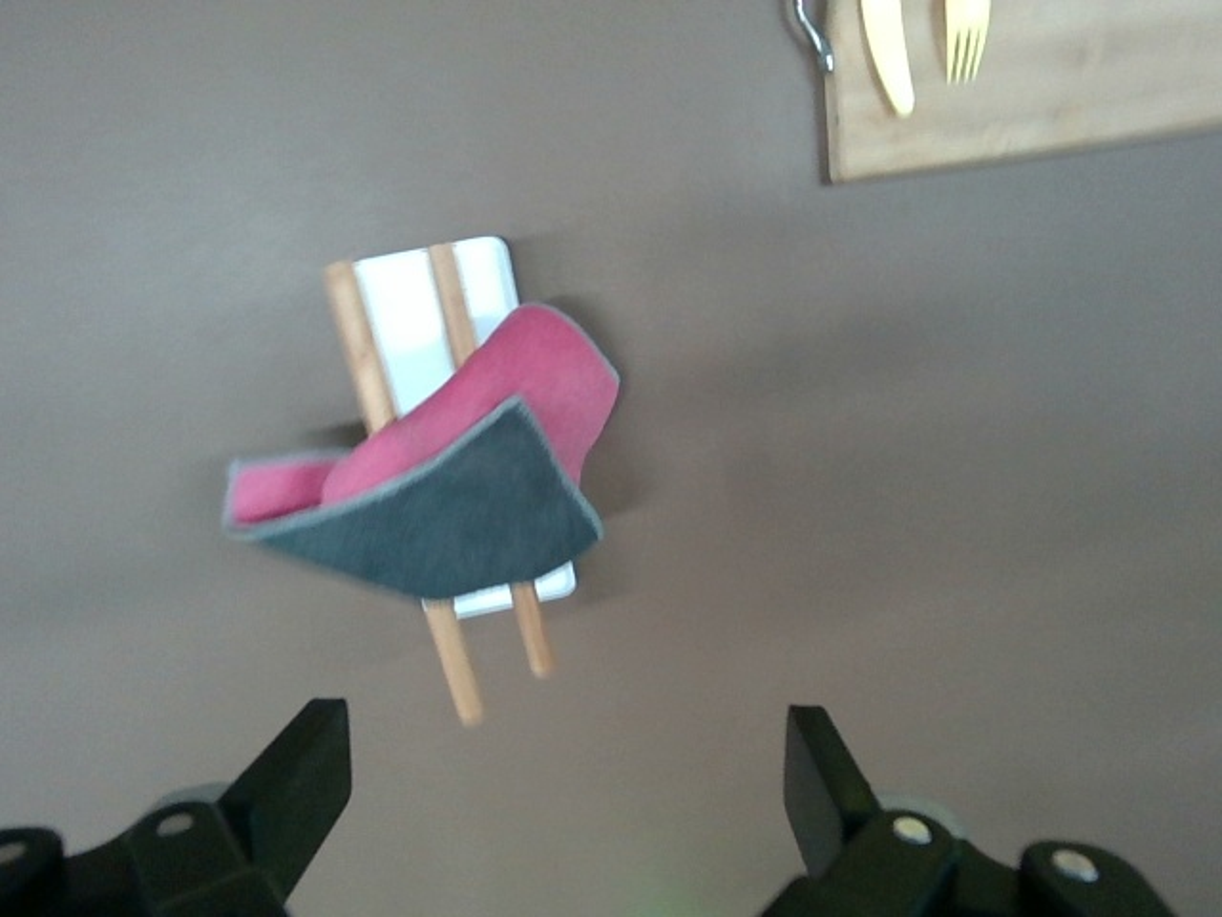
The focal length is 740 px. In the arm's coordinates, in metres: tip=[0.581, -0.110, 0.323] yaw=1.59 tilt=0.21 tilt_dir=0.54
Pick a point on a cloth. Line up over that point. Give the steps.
Cloth: pixel (451, 490)
Spot straight below the gripper: (548, 467)
Gap right in the image ≈ -0.047 m
Gap up in the image ≈ -0.001 m
Image right, in the arm's axes = (cos(yaw), sin(yaw)) = (cos(1.59), sin(1.59)) = (-0.019, 1.000)
Image up, in the arm's axes = (-sin(yaw), cos(yaw)) = (-1.000, -0.019)
Move = gap right * image right + gap up * image up = -0.047 * (-0.019, 1.000) + (-0.001) * (-1.000, -0.019) = (0.002, -0.047) m
New position = tip + move = (0.581, -0.110) + (0.002, -0.047) = (0.583, -0.157) m
Distance to move = sqrt(0.002^2 + (-0.047)^2) = 0.047 m
Lined up already (within 0.02 m)? 0.047 >= 0.02, so no
